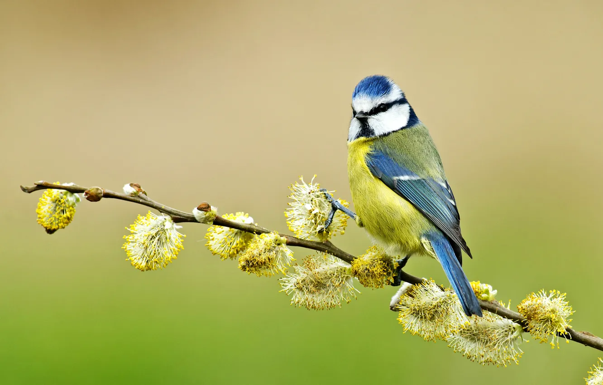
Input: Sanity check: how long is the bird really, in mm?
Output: 103 mm
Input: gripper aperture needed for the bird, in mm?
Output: 39 mm
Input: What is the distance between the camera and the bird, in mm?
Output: 326 mm
